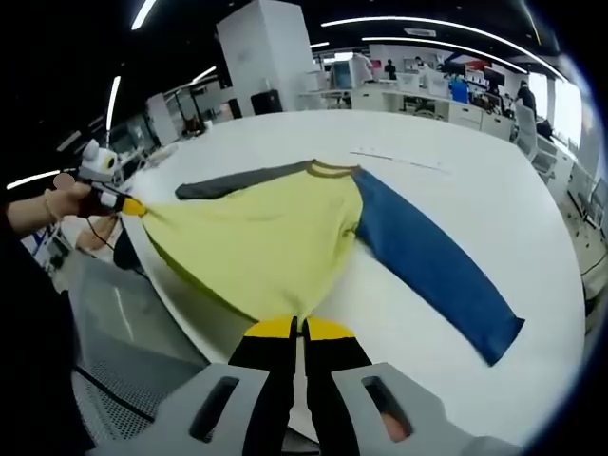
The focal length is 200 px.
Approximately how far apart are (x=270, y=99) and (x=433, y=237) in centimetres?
281.7

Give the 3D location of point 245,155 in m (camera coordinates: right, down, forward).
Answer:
(-0.201, -0.271, 0.685)

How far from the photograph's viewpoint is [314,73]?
2.027 metres

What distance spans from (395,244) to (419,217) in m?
0.083

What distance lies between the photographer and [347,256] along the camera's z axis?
27.6 centimetres

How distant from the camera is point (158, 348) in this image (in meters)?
0.208

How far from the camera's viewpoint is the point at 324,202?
37.4cm

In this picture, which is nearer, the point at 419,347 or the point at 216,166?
the point at 419,347

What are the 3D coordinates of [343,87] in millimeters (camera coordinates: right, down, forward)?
(522, -1723, 1976)

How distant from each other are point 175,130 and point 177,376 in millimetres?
6712

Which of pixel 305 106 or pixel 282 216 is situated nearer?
pixel 282 216

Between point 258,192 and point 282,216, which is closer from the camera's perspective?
point 282,216

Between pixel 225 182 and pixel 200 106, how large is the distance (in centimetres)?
631.4

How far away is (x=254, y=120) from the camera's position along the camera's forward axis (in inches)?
48.18

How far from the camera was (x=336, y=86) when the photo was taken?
6.741 feet

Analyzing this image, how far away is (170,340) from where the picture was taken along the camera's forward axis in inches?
8.64

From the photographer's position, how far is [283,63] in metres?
2.164
